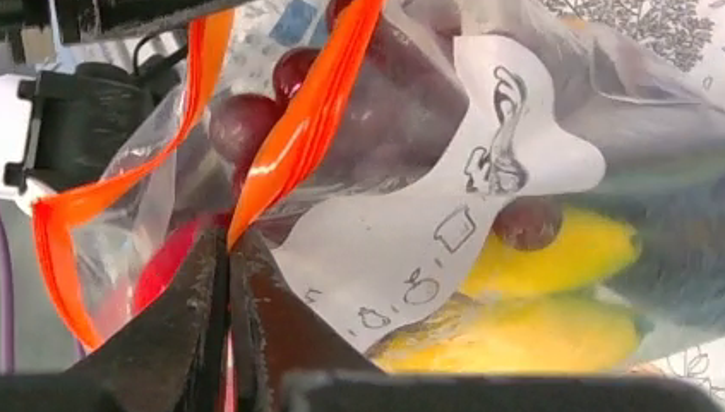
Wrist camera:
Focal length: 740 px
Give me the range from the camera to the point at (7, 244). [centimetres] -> 57.7
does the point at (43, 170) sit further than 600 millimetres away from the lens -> no
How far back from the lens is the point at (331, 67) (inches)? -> 4.9
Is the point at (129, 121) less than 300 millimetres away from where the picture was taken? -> no
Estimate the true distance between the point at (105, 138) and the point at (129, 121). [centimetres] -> 1.7
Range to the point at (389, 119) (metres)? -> 0.165
